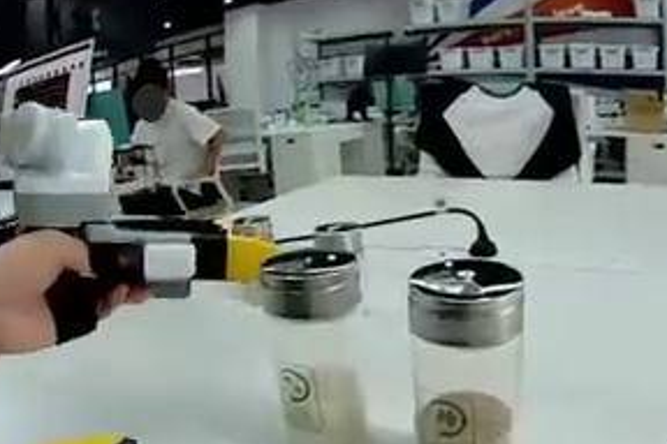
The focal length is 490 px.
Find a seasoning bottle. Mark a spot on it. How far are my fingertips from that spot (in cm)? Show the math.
Where the fingertips would meet: at (443, 427), depth ≈ 12.8 cm
Seasoning bottle: at (466, 304), depth ≈ 19.9 cm
Forward = object depth - fingertip depth = 19.9 - 12.8 = 7.1 cm
Right of the fingertips ≈ 1.5 cm
Down from the fingertips ≈ -2.4 cm
Total distance = √(forward² + right² + down²) = √(7.1² + 1.5² + (-2.4)²) = 7.6 cm
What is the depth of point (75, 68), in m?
0.659
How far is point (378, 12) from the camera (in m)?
5.430
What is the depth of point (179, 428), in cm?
29.0
